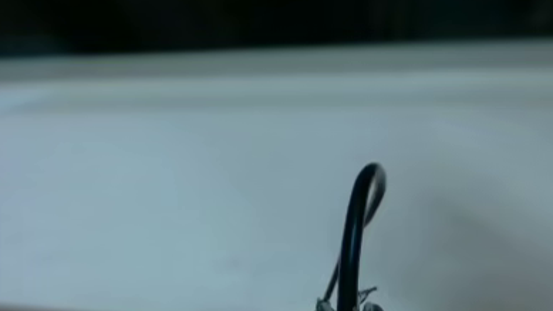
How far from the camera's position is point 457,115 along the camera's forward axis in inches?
13.47

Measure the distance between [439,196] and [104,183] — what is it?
1.097 feet

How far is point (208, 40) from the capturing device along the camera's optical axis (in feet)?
1.389

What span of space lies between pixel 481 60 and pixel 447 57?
26 mm

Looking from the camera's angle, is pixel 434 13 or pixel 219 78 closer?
pixel 434 13

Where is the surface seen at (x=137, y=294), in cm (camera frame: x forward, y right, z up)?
(62.0, -18.0, -18.3)

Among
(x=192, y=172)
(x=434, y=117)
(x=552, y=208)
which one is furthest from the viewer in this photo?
(x=192, y=172)

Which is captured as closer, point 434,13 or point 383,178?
point 434,13

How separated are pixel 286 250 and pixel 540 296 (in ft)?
0.892

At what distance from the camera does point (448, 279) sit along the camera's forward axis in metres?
0.458

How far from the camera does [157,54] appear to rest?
444 mm

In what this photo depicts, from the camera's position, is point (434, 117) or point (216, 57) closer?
point (434, 117)

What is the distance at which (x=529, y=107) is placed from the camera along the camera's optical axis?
0.322 metres

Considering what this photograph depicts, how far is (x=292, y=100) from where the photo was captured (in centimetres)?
37.5

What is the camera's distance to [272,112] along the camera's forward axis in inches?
15.19

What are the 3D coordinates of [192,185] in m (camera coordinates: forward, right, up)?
(0.464, -0.080, -0.030)

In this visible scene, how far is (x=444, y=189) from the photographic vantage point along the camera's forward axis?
38.7cm

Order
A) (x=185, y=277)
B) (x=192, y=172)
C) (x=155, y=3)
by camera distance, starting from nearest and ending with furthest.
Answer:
(x=155, y=3) < (x=192, y=172) < (x=185, y=277)

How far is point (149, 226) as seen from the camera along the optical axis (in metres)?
0.522

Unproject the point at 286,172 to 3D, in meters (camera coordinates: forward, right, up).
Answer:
(0.422, 0.010, -0.016)

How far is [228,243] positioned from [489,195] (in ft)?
0.904

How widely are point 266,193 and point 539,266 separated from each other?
0.276m

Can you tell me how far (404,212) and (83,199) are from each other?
13.35 inches
